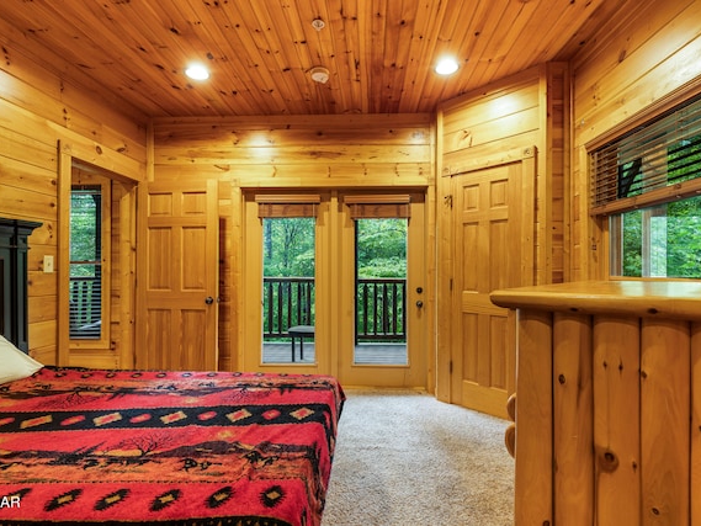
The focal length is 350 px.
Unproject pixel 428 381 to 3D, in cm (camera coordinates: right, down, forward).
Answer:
(76, 115, 337)

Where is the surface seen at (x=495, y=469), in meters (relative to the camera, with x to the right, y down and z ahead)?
(0.88, 1.25, 2.08)

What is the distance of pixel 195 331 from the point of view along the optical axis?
11.0 ft

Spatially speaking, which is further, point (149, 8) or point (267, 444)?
point (149, 8)

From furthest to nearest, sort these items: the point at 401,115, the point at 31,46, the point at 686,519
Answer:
1. the point at 401,115
2. the point at 31,46
3. the point at 686,519

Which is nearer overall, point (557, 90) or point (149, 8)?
point (149, 8)

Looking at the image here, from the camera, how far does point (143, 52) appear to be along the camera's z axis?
2522 millimetres

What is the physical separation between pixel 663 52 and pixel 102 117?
392cm

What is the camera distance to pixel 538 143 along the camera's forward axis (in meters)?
2.65

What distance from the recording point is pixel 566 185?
103 inches

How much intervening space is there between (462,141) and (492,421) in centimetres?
237

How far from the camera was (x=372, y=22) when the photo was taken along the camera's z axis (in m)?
2.16

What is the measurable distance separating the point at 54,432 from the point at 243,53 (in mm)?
2469

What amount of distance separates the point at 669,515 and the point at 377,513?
4.43 ft

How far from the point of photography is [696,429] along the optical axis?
27.5 inches

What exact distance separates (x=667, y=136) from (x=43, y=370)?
3.50 m

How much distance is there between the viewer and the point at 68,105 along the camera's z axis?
2.68 metres

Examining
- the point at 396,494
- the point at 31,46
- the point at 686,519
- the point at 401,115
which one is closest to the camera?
the point at 686,519

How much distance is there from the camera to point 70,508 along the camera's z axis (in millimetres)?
807

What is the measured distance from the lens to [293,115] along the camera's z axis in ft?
11.4

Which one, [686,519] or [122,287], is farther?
[122,287]

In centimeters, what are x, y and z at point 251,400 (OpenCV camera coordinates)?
(-41, 57, 146)

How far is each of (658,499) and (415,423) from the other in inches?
83.0
